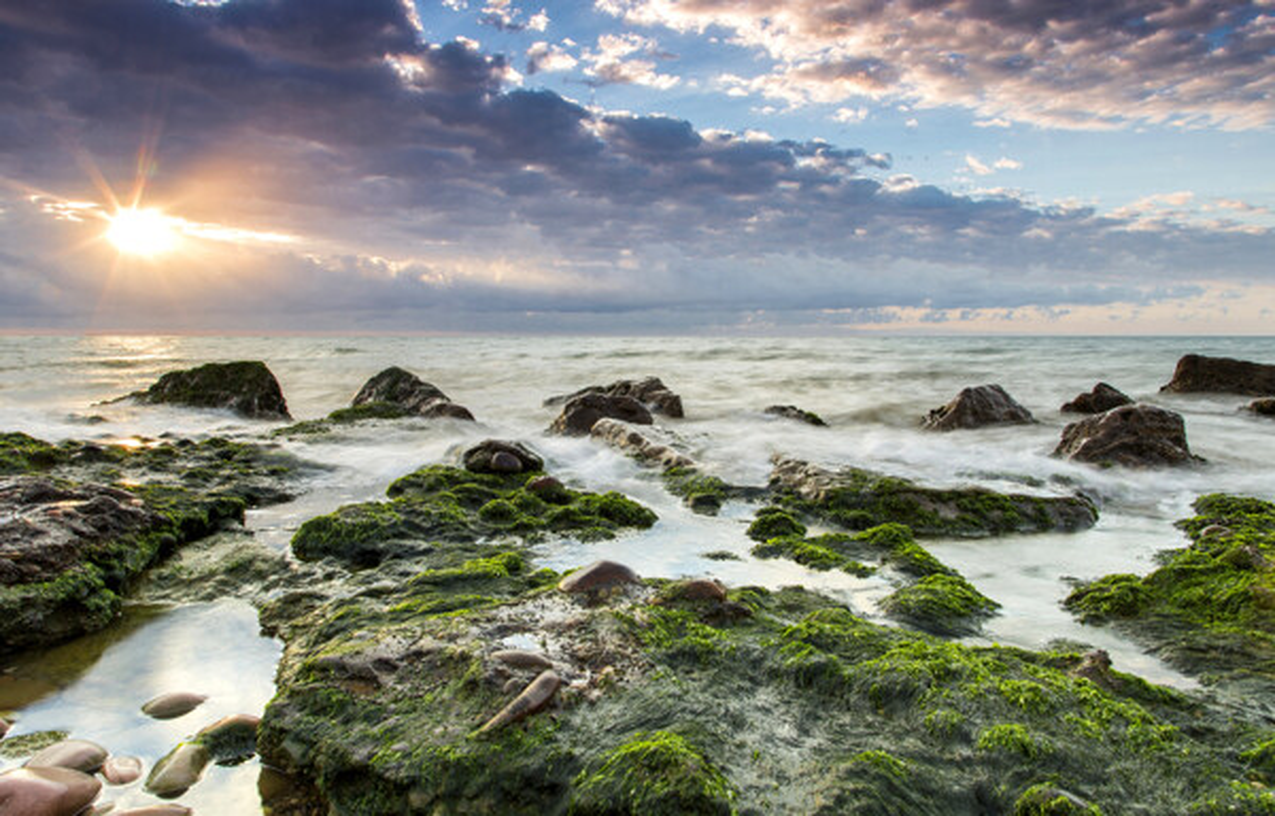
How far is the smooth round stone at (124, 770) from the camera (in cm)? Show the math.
Opposite edges: (101, 770), (142, 770)
Real size ≈ 16.0 cm
Apparent size = 142 - 101 = 41 px
Focal length ≈ 680 px
Depth = focal length × real size / apparent size = 680 × 16.0 / 41 = 265.4 cm
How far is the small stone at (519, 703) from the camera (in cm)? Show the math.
Opposite edges: (485, 735), (555, 671)
Real size ≈ 35.8 cm
Apparent size = √((555 - 485)² + (735 - 671)²) = 95 px
Depth = focal length × real size / apparent size = 680 × 35.8 / 95 = 256.3 cm
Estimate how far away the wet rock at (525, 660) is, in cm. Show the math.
Opposite edges: (491, 656), (551, 663)
Real size ≈ 25.0 cm
Apparent size = √((551 - 491)² + (663 - 656)²) = 60 px
Depth = focal length × real size / apparent size = 680 × 25.0 / 60 = 283.3 cm
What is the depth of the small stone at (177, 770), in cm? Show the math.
Opposite edges: (151, 793), (204, 746)
Real size ≈ 27.5 cm
Apparent size = √((204 - 151)² + (793 - 746)²) = 71 px
Depth = focal length × real size / apparent size = 680 × 27.5 / 71 = 263.4 cm
